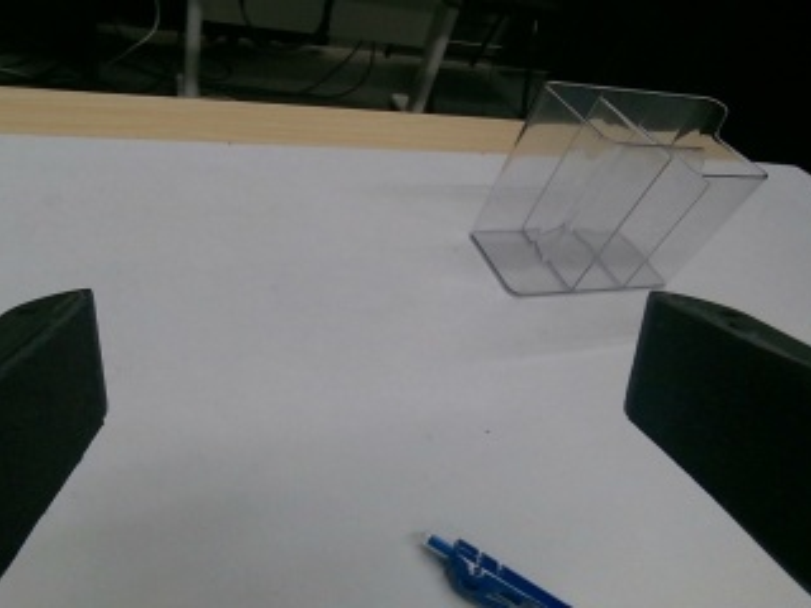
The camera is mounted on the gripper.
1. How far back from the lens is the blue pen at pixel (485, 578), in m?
roughly 0.192 metres
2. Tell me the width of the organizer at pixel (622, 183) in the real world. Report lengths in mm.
roughly 133 millimetres
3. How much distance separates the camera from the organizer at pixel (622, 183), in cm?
roughly 28.0 centimetres
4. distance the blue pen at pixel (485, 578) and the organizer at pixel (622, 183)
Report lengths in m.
roughly 0.204 metres
